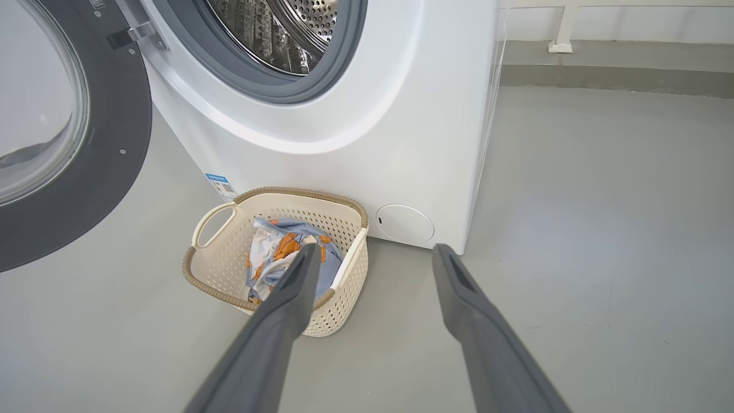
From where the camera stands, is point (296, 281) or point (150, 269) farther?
point (150, 269)

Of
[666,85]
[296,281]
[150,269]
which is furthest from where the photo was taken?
[666,85]

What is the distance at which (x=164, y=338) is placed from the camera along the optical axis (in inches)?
20.25

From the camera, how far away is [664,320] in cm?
38.8

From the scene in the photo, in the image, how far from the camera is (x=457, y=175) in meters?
0.382

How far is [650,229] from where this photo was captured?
49.6 centimetres

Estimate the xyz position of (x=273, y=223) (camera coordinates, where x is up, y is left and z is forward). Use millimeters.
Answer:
(-36, 177, 539)

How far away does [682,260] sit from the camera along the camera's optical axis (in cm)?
44.4

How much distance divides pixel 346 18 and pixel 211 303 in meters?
0.547

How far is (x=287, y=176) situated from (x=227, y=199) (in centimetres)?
25.7

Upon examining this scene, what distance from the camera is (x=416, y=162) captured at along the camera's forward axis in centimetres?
39.2

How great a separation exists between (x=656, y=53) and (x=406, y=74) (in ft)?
3.370

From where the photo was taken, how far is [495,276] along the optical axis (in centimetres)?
48.9

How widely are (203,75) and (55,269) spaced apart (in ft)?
2.340

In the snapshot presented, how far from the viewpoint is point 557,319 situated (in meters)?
0.420

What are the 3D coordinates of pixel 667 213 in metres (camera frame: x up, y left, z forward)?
(-0.016, -0.571, 0.512)

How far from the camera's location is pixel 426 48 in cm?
28.3

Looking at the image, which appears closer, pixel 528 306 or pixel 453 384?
pixel 453 384

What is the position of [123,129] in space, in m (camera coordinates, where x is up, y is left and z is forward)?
(0.114, 0.371, 0.419)

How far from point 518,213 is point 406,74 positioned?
409mm

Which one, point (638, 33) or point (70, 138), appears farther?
point (638, 33)

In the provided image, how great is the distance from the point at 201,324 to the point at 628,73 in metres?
1.241

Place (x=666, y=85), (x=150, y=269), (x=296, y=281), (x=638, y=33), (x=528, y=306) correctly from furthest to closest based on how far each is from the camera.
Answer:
(x=638, y=33) → (x=666, y=85) → (x=150, y=269) → (x=528, y=306) → (x=296, y=281)
